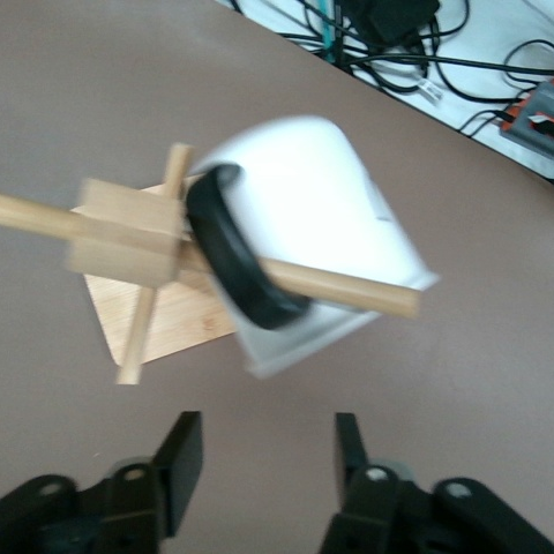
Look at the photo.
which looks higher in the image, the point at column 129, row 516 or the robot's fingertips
The robot's fingertips
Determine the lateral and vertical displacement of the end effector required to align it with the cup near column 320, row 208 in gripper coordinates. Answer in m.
right by 0.020; up by 0.089
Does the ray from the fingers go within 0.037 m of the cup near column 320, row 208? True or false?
False
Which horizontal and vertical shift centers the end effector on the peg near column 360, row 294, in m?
right by 0.031; up by 0.060
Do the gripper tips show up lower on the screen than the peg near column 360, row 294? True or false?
True
